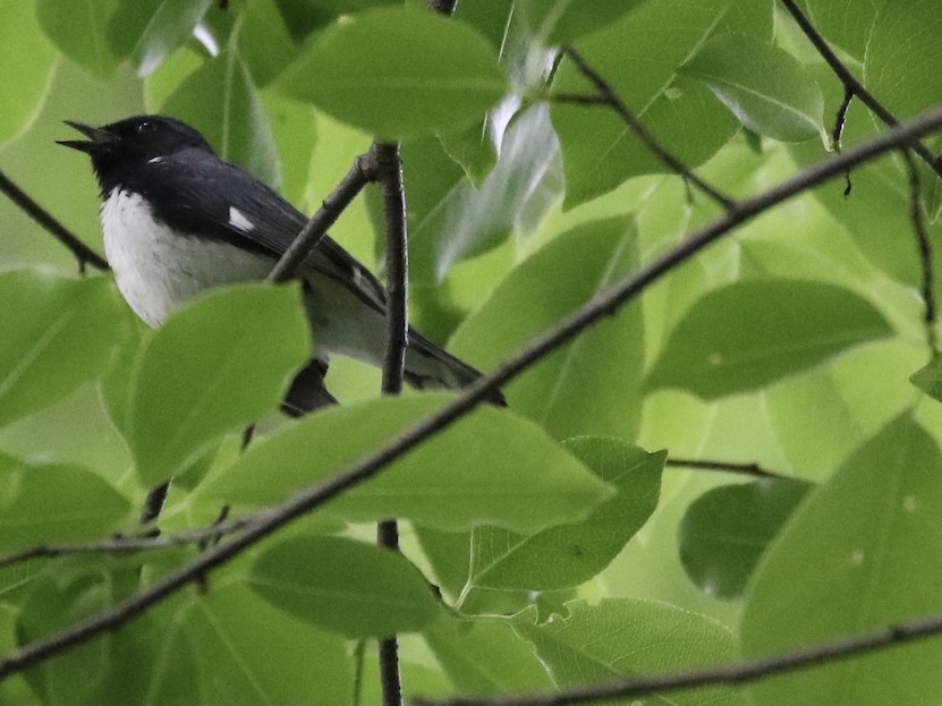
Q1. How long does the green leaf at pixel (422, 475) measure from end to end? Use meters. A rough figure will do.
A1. Approximately 0.09 meters.

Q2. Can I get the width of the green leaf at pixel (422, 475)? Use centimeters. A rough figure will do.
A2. Approximately 3 centimeters.

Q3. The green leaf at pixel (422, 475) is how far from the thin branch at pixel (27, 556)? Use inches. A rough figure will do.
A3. Approximately 4 inches.

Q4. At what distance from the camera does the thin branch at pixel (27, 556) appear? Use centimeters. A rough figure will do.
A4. Approximately 54 centimeters.

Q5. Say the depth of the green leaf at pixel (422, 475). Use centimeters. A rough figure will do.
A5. Approximately 53 centimeters.

